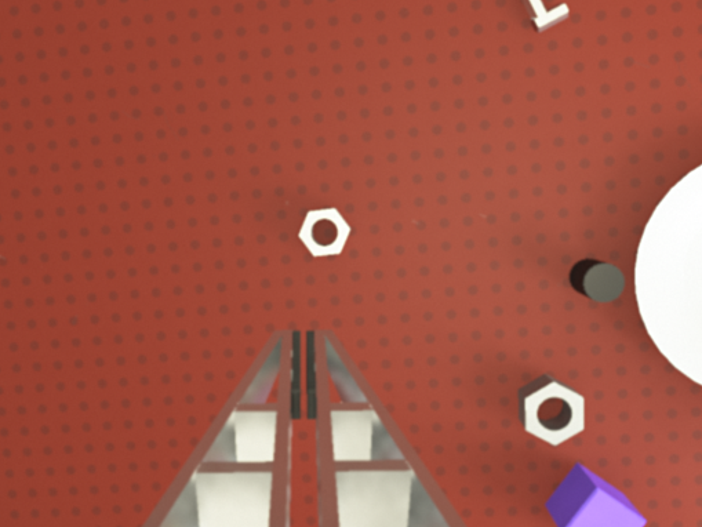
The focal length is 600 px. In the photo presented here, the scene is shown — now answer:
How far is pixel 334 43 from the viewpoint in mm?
349

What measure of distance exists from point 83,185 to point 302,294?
15.2cm

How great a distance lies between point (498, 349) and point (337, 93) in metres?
0.18

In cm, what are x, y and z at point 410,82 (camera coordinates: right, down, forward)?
(3.5, -10.7, 35.1)

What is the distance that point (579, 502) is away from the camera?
0.35 m

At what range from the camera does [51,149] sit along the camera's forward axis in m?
0.36

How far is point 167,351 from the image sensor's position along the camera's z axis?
0.37 metres

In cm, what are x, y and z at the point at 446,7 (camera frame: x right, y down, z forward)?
(5.5, -14.8, 34.5)

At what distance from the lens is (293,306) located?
14.50 inches

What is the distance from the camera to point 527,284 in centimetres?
36.4

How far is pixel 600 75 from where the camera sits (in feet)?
1.14

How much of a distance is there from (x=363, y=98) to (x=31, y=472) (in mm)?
318

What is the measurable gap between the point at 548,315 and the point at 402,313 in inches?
3.39

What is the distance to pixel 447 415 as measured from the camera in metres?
0.38
